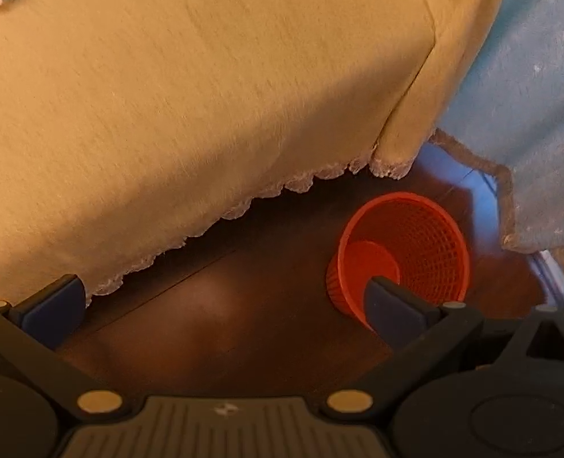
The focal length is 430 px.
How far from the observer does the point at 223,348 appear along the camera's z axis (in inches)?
27.49

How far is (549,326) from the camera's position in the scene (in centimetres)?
8.6

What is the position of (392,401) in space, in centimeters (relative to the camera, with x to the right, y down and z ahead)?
(1.9, 3.0, 6.8)

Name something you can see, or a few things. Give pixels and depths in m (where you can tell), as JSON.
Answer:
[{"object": "empty orange mesh basket", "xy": [409, 252]}, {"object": "yellow-covered table", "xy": [151, 51], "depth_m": 0.356}]

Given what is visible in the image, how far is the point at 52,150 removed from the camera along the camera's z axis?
32.5 centimetres

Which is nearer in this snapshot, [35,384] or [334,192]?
[35,384]

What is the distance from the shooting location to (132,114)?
34.5cm

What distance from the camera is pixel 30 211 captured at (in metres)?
0.317

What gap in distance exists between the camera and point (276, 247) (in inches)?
29.29

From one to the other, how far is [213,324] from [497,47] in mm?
628

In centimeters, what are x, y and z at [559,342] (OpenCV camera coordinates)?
(6.3, 2.7, 8.0)

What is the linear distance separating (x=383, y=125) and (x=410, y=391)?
0.563m

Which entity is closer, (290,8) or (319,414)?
(319,414)

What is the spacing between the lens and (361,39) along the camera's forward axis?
41.1 cm

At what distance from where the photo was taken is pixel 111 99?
34.2 cm

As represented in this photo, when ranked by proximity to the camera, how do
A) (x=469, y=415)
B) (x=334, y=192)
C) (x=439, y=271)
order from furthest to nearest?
(x=334, y=192) → (x=439, y=271) → (x=469, y=415)

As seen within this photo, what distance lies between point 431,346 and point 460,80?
1.728 feet

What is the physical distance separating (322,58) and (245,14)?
87 millimetres
